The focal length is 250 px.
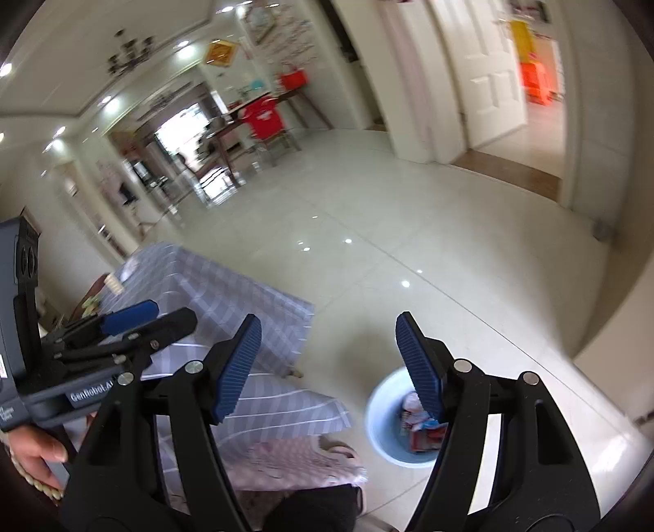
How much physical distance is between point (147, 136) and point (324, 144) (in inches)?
151.79

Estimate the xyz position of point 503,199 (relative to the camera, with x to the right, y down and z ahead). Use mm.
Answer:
(891, -276, 1050)

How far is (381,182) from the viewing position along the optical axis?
1586 mm

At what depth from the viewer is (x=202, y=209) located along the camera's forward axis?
9.278 feet

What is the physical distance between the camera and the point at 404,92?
121.9 centimetres

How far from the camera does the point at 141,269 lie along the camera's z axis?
0.38 meters

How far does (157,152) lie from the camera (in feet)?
12.70

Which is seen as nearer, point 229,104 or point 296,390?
point 296,390

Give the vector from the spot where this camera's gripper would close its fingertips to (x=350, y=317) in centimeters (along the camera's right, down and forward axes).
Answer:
(7.9, 21.8, 84.2)

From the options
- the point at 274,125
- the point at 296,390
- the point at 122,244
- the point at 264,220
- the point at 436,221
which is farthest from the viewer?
the point at 122,244

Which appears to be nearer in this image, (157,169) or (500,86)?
(500,86)

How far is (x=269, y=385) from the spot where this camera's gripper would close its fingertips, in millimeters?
261

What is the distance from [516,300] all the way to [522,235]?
1.127ft

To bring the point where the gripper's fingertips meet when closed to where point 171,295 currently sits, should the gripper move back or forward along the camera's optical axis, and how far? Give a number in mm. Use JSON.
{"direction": "forward", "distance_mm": 145}

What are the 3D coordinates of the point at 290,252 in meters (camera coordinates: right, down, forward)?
(-0.228, -0.004, 1.432)

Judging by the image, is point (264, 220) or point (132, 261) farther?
point (264, 220)

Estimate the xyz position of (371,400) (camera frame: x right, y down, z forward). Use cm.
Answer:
(9.3, 32.7, 48.5)

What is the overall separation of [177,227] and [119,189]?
1588mm

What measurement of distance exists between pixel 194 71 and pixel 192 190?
2.38 m

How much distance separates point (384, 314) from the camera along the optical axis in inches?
36.19

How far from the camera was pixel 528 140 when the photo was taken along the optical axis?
1294 mm

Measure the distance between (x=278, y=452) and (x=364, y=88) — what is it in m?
2.91

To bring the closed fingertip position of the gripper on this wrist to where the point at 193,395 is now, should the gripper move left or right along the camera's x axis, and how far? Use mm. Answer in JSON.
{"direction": "left", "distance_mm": 38}

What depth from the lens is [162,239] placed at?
2798 millimetres

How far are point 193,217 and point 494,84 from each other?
132.31 inches

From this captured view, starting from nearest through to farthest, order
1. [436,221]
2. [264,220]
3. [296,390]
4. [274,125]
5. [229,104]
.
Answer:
[296,390] < [436,221] < [264,220] < [274,125] < [229,104]

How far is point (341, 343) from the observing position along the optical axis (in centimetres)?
90.1
